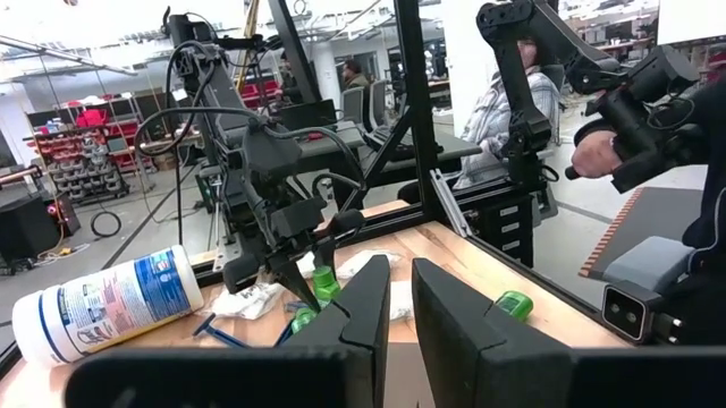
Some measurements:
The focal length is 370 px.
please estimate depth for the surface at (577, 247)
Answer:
Close to 219cm.
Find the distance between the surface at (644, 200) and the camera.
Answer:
Roughly 258cm from the viewpoint.
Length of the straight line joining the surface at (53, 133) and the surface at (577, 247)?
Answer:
Around 551cm, point to point.
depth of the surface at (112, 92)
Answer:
Its depth is about 438cm.
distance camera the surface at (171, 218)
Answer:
The surface at (171, 218) sits about 397cm away.
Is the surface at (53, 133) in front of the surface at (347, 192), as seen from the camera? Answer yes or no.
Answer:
no
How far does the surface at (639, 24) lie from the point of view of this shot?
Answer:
338cm from the camera.
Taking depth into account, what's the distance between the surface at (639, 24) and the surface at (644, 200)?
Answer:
I get 192cm.
